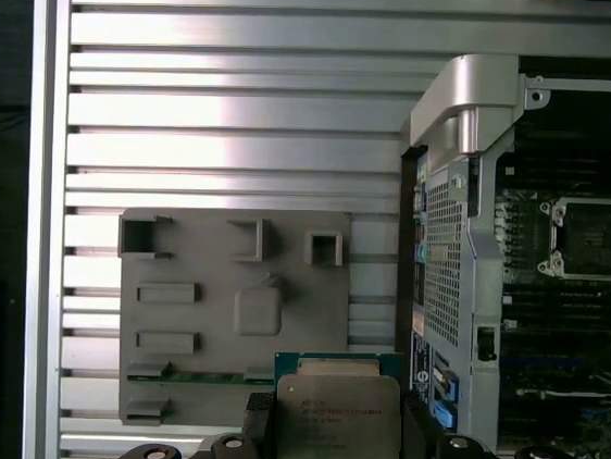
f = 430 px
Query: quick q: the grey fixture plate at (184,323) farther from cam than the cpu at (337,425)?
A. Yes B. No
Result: A
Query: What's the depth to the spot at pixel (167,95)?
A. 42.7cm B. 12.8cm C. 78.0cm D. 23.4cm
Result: A
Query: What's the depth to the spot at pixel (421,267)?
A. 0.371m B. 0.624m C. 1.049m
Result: A
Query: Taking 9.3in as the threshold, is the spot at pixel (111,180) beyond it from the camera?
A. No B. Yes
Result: B
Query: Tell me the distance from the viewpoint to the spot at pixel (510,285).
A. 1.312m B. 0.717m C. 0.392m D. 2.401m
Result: C
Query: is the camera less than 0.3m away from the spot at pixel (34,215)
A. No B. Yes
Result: A
